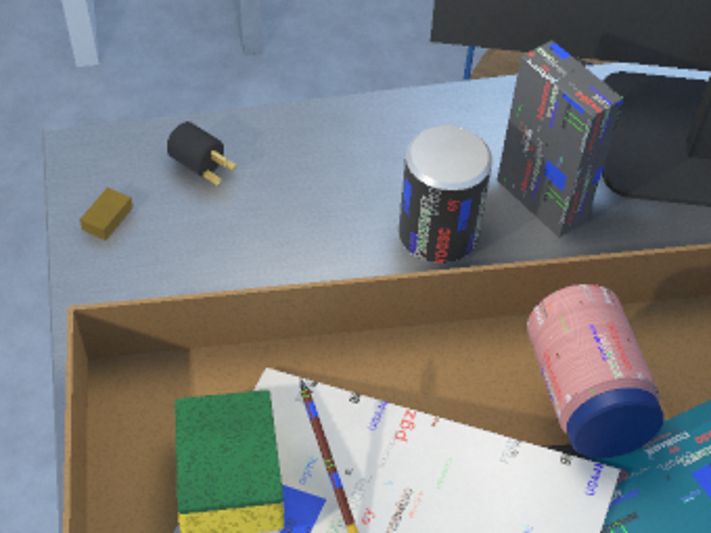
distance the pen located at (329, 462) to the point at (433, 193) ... 24.8 centimetres
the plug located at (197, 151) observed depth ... 103.8 centimetres
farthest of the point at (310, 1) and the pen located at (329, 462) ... The point at (310, 1)
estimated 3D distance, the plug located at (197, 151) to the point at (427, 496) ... 40.1 centimetres
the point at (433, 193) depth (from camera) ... 93.2 centimetres
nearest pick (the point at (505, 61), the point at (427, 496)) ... The point at (427, 496)
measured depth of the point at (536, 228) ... 103.9 centimetres
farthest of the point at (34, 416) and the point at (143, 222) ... The point at (34, 416)
